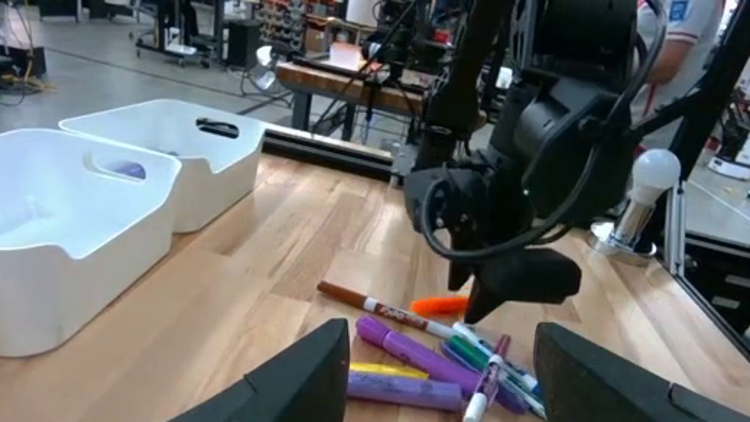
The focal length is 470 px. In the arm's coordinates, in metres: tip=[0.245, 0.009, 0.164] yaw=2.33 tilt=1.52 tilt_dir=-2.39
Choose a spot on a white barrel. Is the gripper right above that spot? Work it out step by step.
White barrel: pixel (377, 305)
Going straight down, the gripper lands: below the image
Offset right in the image ≈ -0.010 m
Offset up in the image ≈ 0.274 m
Image right, in the arm's axes = (cos(yaw), sin(yaw)) = (cos(2.33), sin(2.33)) = (-0.688, 0.725)
Image up, in the arm's axes = (-sin(yaw), cos(yaw)) = (-0.725, -0.688)
Move = offset right · image right + offset up · image up = -0.010 · (-0.688, 0.725) + 0.274 · (-0.725, -0.688) = (-0.192, -0.196) m
Goal = tip + move = (0.245, 0.009) + (-0.192, -0.196) = (0.053, -0.187) m
Distance to move = √((-0.192)² + (-0.196)²) = 0.274 m
Lined up (within 0.02 m)? 0.274 ≥ 0.02, so no
